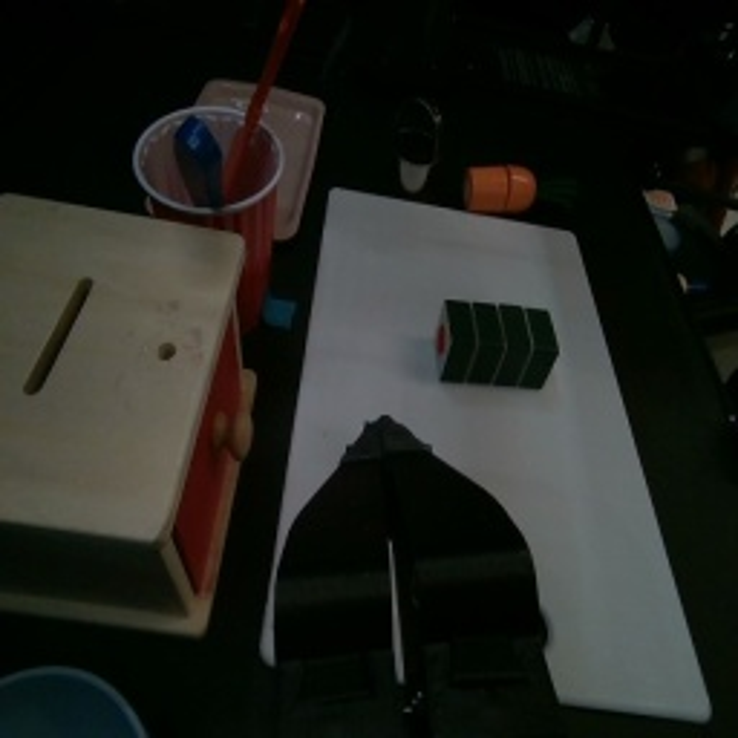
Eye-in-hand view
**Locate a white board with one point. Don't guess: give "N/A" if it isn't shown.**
<405, 260>

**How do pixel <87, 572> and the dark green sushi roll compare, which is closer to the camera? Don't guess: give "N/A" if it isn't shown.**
pixel <87, 572>

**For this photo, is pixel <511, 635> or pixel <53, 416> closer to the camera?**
pixel <511, 635>

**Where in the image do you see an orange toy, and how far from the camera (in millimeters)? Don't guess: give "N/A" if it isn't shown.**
<505, 188>, 492 mm

